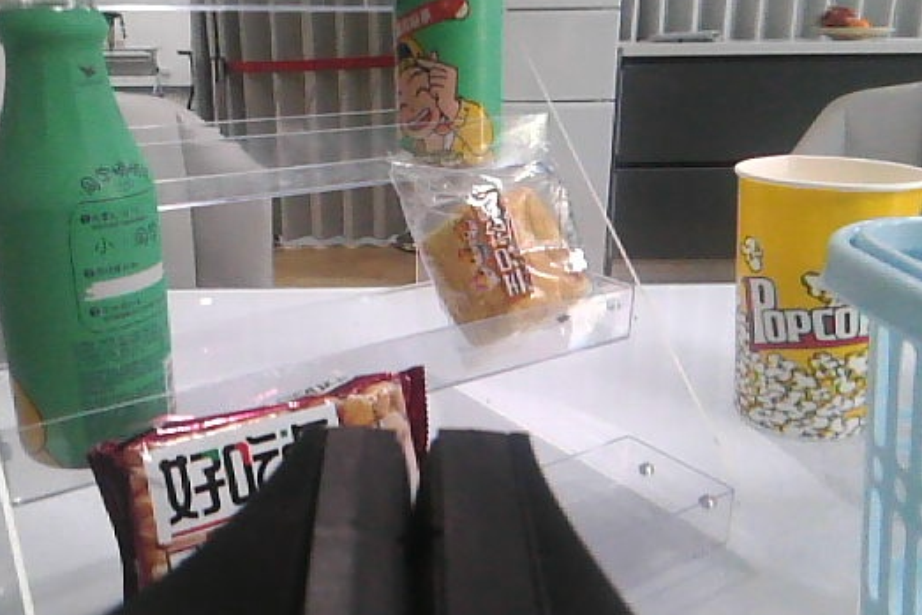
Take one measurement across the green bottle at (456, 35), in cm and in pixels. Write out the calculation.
Physical size ≈ 6.4 cm
Endpoints: (394, 35), (503, 35)
Size in the image = 503 - 394 = 109 px
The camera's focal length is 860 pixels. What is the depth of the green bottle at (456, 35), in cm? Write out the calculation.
Depth = focal length × physical size / size in the image = 860 × 6.4 / 109 = 50.5 cm
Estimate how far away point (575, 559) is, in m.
0.087
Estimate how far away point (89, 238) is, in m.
0.332
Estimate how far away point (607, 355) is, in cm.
75.4
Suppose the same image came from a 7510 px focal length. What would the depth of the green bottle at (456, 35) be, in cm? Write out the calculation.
Depth = focal length × physical size / size in the image = 7510 × 6.4 / 109 = 441.0 cm
